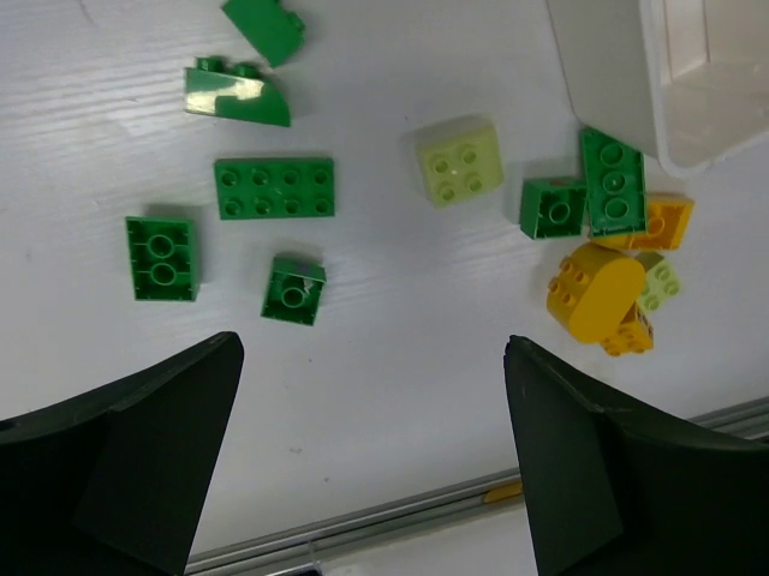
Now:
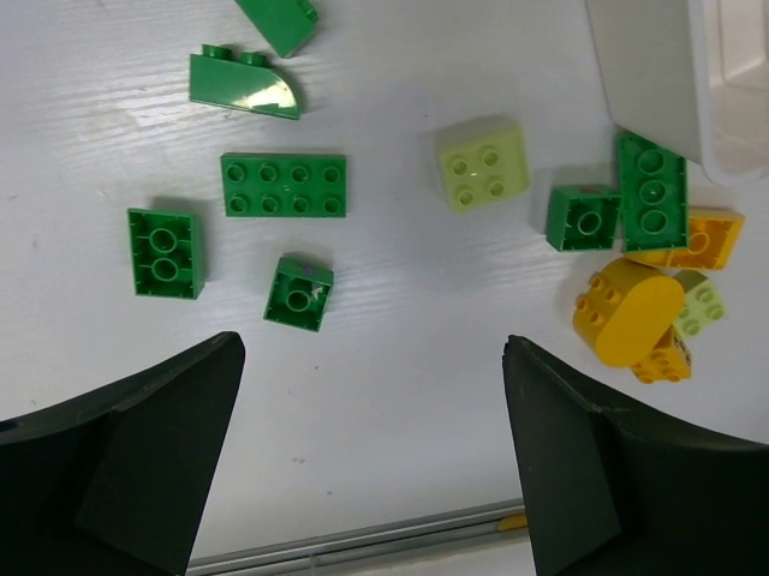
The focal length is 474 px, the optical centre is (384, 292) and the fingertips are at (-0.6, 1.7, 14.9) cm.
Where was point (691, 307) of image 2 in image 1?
[651, 285]
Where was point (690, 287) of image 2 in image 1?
[650, 266]
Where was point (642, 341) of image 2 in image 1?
[609, 318]
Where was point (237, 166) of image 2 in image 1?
[230, 171]
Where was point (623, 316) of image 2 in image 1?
[592, 296]
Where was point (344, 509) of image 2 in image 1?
[339, 494]
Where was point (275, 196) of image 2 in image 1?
[267, 198]
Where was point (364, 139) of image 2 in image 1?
[350, 142]
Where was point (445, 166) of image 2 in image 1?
[427, 165]
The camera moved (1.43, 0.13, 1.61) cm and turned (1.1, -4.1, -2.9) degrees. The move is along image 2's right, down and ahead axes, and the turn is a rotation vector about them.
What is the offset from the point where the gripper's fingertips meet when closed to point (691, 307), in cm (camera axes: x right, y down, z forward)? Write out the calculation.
Match in image 1: (651, 285)
Lens distortion: small
Corrected for the turn = (651, 285) rotated by (-1.1, 4.1, 2.9) degrees = (697, 309)
Disparity in x = 697 - 691 = 6 px, too small to triangulate
Depth by eye ≈ 28.6 cm
Right of the camera ≈ 18.8 cm
Down from the camera ≈ 0.9 cm
From the fingertips = (right, down, depth) - fingertips = (18.8, 0.9, 28.6) - (-0.6, 1.7, 14.9) = (19.4, -0.8, 13.7) cm
Between the fingers? no
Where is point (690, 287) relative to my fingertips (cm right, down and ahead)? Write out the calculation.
Match in image 1: (650, 266)
Lens distortion: small
Corrected for the turn = (650, 266) rotated by (-1.1, 4.1, 2.9) degrees = (697, 289)
Disparity in x = 697 - 690 = 7 px, too small to triangulate
Depth by eye ≈ 28.4 cm
Right of the camera ≈ 18.6 cm
Down from the camera ≈ -0.3 cm
From the fingertips = (right, down, depth) - fingertips = (18.6, -0.3, 28.4) - (-0.6, 1.7, 14.9) = (19.2, -2.0, 13.5) cm
Between the fingers? no
